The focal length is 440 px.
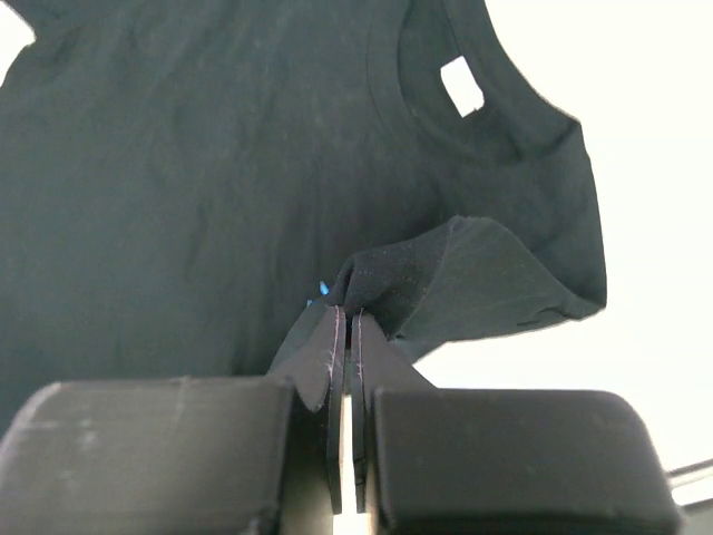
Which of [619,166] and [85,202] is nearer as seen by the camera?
[619,166]

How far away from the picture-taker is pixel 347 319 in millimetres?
131

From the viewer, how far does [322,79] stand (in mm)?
330

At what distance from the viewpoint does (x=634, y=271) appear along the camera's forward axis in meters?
0.311

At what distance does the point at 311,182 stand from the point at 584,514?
0.330 meters

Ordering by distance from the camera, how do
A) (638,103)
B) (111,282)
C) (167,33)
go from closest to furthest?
(638,103) → (167,33) → (111,282)

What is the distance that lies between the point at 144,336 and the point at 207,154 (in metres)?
0.175

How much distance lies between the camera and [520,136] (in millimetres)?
310

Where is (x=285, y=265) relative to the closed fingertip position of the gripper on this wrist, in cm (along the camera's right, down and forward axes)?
(-5.6, -1.9, 20.8)

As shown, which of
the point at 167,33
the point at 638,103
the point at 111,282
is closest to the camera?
the point at 638,103

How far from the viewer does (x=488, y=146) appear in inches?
12.38

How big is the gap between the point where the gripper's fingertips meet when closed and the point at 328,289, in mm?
204

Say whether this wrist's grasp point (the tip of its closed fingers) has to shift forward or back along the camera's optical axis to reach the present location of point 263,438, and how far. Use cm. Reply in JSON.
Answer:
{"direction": "back", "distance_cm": 11.5}

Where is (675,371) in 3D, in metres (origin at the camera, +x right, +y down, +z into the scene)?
(0.232, 0.077, 0.316)

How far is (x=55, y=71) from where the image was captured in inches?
14.67

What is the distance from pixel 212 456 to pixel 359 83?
331mm

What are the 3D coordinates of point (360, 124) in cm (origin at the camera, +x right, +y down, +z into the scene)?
(0.2, -10.8, 33.0)

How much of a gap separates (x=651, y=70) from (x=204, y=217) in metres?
0.346

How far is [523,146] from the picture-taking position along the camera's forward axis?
0.310 metres

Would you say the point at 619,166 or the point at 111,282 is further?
the point at 111,282

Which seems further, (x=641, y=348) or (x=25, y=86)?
(x=25, y=86)

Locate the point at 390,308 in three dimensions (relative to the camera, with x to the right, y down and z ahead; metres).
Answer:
(0.011, 0.014, 0.148)

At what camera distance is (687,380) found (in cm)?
31.5

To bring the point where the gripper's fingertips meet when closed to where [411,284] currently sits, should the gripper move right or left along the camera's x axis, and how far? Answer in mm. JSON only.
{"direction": "right", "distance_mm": 21}

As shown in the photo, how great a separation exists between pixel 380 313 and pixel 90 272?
0.355 meters

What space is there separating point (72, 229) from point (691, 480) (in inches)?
21.68

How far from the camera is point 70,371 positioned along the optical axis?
0.418 metres
